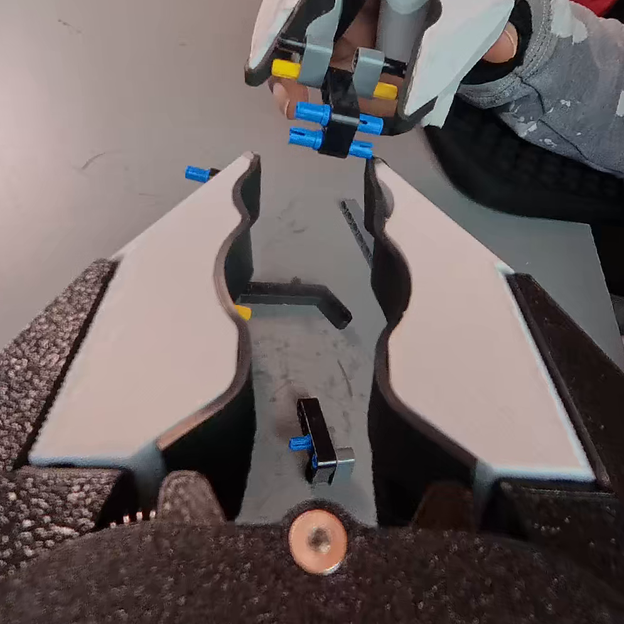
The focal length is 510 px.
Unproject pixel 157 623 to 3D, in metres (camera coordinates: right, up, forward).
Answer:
(-0.014, -0.027, 0.052)

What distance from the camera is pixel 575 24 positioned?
29.1 cm

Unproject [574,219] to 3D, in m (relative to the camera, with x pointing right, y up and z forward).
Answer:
(0.187, 0.069, 0.355)

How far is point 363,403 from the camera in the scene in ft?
0.786

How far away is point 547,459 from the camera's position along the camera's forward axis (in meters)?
0.068

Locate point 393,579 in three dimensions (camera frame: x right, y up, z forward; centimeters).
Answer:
(0.8, -2.5, 5.5)

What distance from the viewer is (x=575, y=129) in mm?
330

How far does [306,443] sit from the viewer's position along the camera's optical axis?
8.35 inches

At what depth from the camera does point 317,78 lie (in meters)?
0.138

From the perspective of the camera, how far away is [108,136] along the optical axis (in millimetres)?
264

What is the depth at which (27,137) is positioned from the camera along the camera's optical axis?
0.248 metres

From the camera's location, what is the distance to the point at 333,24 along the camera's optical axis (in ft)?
0.615
